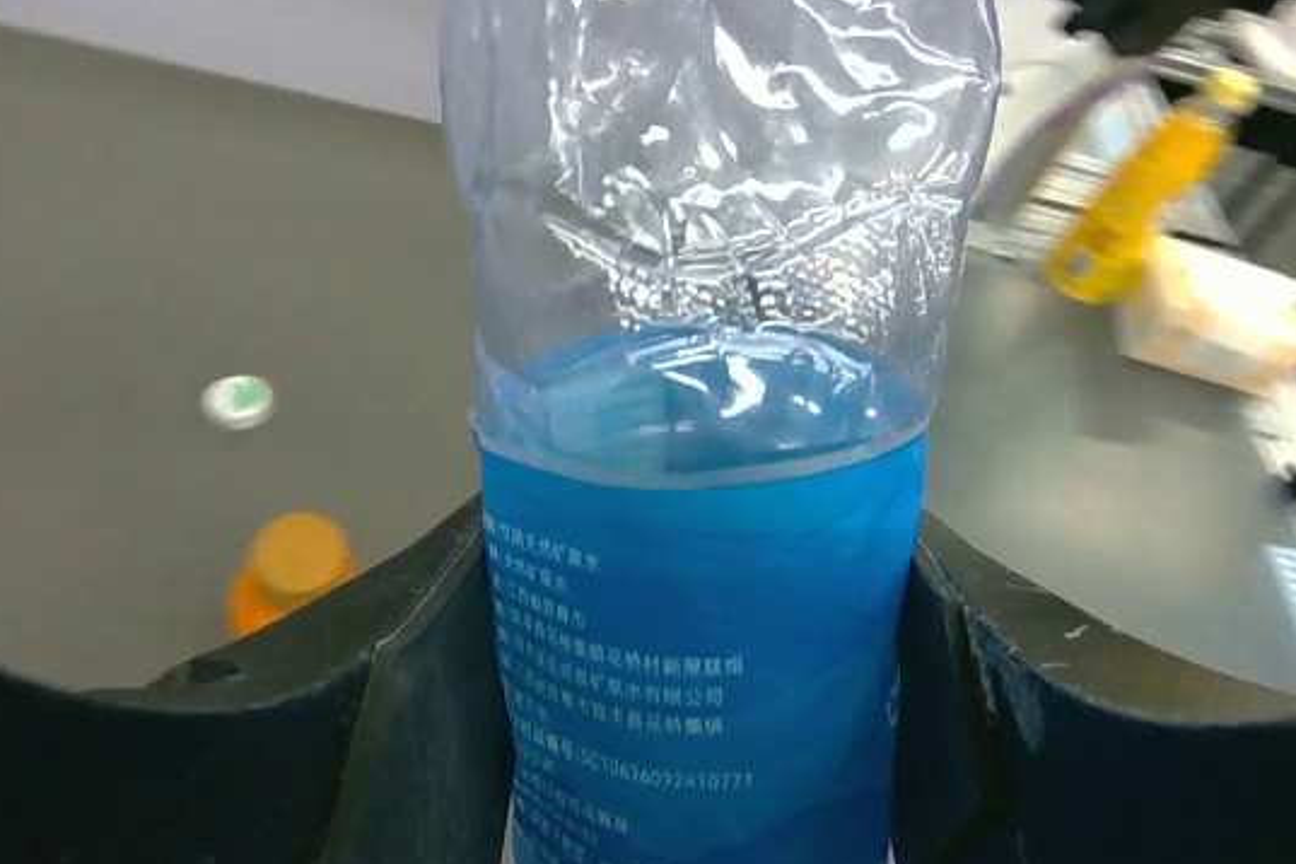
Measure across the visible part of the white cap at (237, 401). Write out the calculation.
True size ≈ 4.0 cm
Opposite edges: (201, 401), (273, 401)
Size in pixels = 273 - 201 = 72 px
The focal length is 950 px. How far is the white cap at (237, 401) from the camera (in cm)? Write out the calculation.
Distance = focal length * true size / size in pixels = 950 * 4.0 / 72 = 52.8 cm
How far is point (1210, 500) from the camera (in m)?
0.742
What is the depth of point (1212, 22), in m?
1.273
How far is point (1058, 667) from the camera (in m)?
0.075
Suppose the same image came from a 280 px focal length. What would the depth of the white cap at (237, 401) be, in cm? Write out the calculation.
Distance = focal length * true size / size in pixels = 280 * 4.0 / 72 = 15.6 cm
